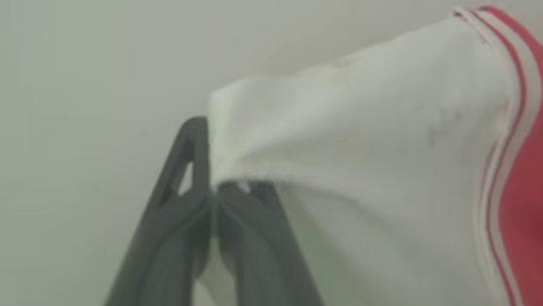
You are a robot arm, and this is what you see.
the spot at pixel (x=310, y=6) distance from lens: 25.2 cm
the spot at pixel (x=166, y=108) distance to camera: 25.4 cm
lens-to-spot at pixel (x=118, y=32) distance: 23.2 cm
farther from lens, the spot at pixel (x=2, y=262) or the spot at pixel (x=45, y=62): the spot at pixel (x=2, y=262)
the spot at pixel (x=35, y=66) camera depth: 22.8 cm
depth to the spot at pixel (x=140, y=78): 24.4 cm
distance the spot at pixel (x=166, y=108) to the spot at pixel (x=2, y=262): 12.7 cm
